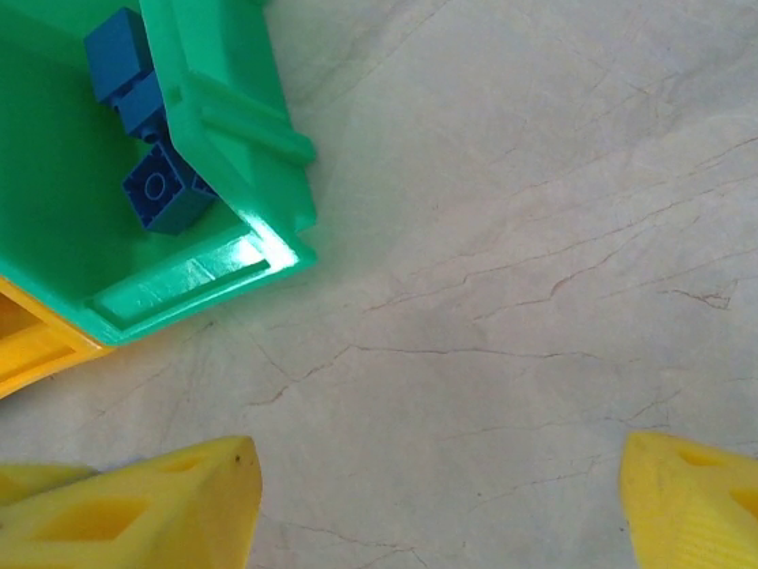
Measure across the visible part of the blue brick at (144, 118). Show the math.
Actual span ≈ 2.6 cm
Endpoints: (135, 86), (152, 142)
Span in the image = √((152 - 135)² + (142 - 86)²) = 59 px
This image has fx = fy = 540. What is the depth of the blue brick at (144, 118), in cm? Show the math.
Depth = focal length · actual span / span in the image = 540 · 2.6 / 59 = 23.8 cm
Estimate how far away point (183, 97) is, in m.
0.177
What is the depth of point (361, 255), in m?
0.234
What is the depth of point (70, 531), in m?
0.068
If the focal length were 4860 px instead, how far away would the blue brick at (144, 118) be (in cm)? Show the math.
Depth = focal length · actual span / span in the image = 4860 · 2.6 / 59 = 214.2 cm
